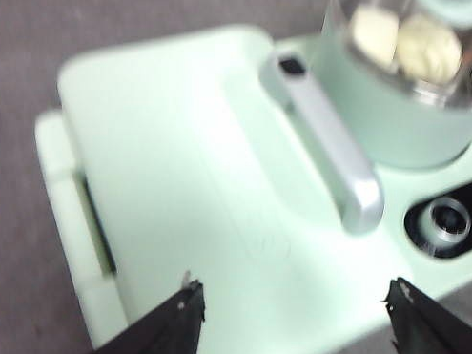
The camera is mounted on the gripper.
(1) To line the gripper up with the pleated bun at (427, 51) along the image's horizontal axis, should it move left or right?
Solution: Right.
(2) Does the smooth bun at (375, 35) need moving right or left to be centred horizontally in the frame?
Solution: Left.
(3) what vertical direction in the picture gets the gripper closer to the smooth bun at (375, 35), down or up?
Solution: Up.
